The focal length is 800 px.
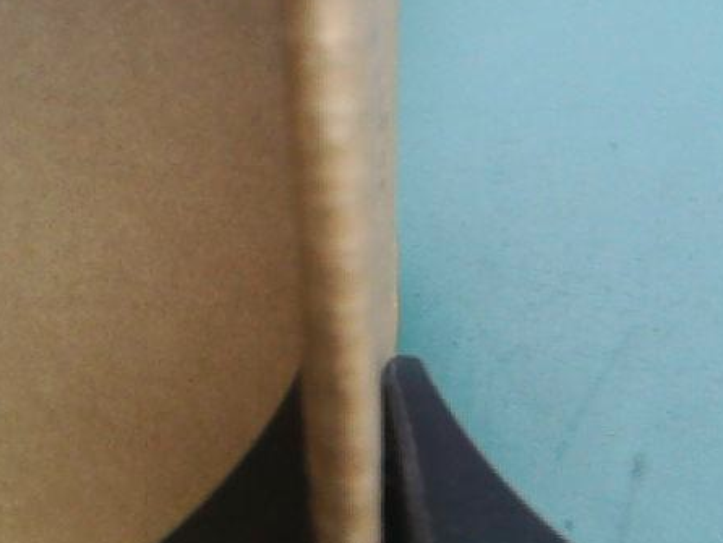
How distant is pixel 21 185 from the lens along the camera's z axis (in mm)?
148

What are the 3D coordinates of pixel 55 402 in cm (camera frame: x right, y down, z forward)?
(-5.9, 2.5, 15.9)

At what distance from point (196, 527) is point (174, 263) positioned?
0.079 m

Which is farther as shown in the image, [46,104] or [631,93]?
[631,93]

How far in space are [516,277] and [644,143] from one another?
0.091m

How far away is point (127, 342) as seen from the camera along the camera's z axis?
0.154m

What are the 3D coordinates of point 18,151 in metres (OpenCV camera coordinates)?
(-0.063, -0.022, 0.146)

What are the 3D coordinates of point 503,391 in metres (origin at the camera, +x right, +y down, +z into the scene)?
(0.063, 0.053, 0.365)

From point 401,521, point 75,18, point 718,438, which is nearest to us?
point 401,521

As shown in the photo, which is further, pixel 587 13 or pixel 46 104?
pixel 587 13

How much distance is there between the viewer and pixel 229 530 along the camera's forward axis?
77 millimetres

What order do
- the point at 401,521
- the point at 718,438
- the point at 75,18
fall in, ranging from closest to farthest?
1. the point at 401,521
2. the point at 75,18
3. the point at 718,438

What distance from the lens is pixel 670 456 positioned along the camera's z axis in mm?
355

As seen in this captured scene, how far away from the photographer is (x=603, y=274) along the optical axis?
37.2 centimetres

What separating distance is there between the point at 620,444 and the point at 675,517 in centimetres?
3.5

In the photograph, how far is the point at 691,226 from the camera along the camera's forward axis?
0.374 meters

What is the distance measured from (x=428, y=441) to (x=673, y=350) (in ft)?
0.978

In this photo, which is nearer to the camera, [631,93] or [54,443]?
[54,443]

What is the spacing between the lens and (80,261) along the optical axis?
0.151 meters

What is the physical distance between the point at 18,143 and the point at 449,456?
10.0cm

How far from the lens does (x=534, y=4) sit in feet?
1.320

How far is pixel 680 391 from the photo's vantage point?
1.182ft

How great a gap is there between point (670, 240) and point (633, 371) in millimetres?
64
